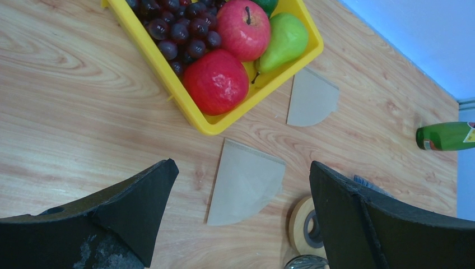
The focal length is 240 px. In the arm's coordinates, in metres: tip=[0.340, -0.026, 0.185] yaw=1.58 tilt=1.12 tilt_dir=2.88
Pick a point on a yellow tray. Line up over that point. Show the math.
Yellow tray: at (210, 125)
Spot straight below the gripper: (172, 169)
Error right in the image ≈ 0.024 m
Error up in the image ≈ 0.047 m
Image right, in the arm's axes = (cos(yaw), sin(yaw)) = (cos(1.58), sin(1.58)) = (-0.009, 1.000)
Image up, in the arm's axes = (-sin(yaw), cos(yaw)) = (-1.000, -0.009)
Move = error right × image right + error up × image up = 0.024 × (-0.009, 1.000) + 0.047 × (-1.000, -0.009) = (-0.047, 0.024) m
Target = tip + move = (0.340, -0.026) + (-0.047, 0.024) = (0.293, -0.002) m
Distance to move = √((-0.047)² + 0.024²) = 0.053 m
Lined up already (within 0.02 m)? 0.053 ≥ 0.02, so no
